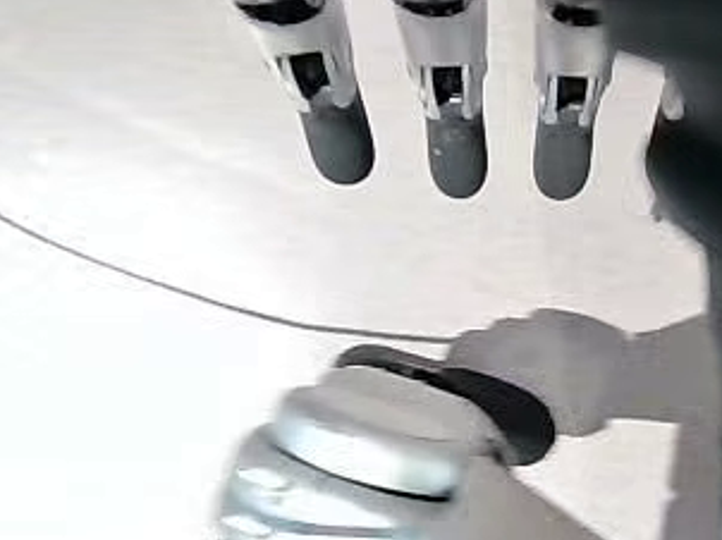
Query: Give me the depth of point <178, 381>.
Result: 657 mm.
Query: Measure how far point <371, 295> and point <34, 77> are from each other.
Result: 316 mm.
Query: Depth reading at point <400, 211>?
Result: 673 mm.
Query: Camera-to-point <15, 259> range?
Result: 675 mm.
Query: Please tell me the depth of point <34, 77> as seen from the camera.
Result: 688 mm.
Query: What's the z-distance of point <371, 295> from the camera?
Result: 663 mm.
